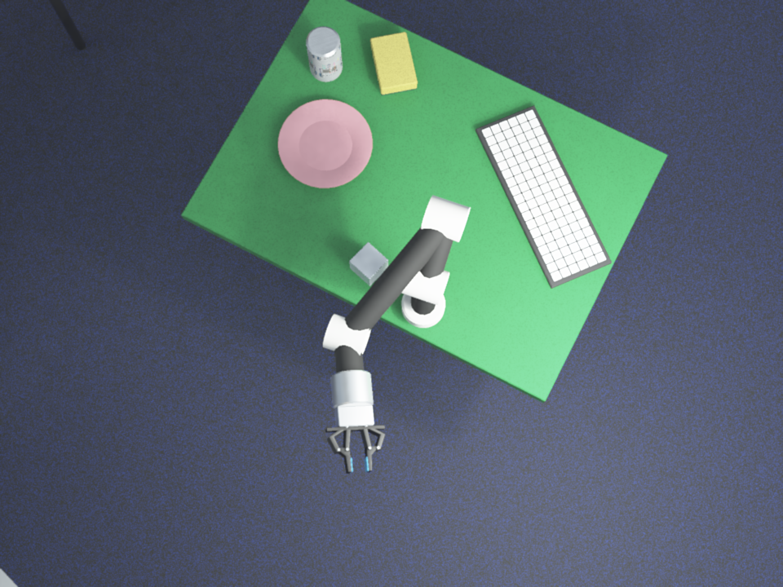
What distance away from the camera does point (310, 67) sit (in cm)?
239.6

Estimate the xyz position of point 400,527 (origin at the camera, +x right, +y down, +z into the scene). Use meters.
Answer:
(0.021, 0.574, 2.910)

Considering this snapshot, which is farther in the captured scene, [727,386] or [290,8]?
[290,8]

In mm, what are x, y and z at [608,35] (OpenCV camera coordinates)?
(589, -702, 3235)

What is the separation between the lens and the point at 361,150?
7.780ft

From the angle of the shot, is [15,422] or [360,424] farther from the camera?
[15,422]

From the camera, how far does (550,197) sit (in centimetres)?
234.2

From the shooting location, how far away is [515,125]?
7.815ft

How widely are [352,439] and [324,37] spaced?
1.081 meters

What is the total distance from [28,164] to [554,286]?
156.1 cm

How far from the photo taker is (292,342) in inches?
119.07

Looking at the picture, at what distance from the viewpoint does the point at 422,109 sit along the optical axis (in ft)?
7.892

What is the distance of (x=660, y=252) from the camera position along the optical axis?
10.117 ft

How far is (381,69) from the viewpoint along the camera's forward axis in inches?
94.08

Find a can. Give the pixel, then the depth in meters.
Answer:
(324,54), 2.303 meters

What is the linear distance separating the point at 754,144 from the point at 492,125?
3.567 ft

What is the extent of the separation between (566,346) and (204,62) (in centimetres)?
144.9

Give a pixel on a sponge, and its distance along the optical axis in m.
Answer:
[393,63], 2.393 m

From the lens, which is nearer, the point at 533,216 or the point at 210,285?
the point at 533,216
